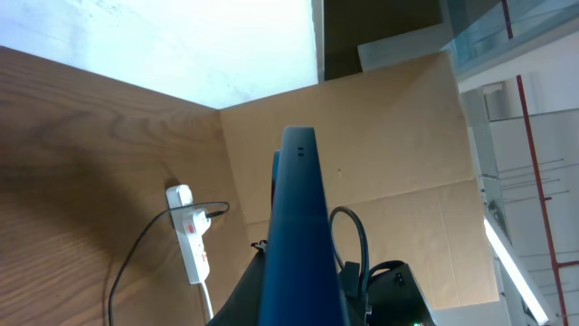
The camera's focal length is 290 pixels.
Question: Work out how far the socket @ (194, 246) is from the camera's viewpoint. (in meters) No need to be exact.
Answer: About 0.61m from the camera.

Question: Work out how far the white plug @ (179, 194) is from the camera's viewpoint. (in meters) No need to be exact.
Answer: About 0.59m from the camera.

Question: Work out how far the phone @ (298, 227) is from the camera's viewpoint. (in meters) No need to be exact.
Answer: About 0.08m from the camera.

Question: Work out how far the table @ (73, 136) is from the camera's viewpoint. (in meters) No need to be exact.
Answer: About 0.40m from the camera.

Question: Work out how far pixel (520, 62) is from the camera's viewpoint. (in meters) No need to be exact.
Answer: About 2.16m from the camera.

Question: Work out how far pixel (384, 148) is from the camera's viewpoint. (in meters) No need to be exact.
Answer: About 0.92m from the camera.

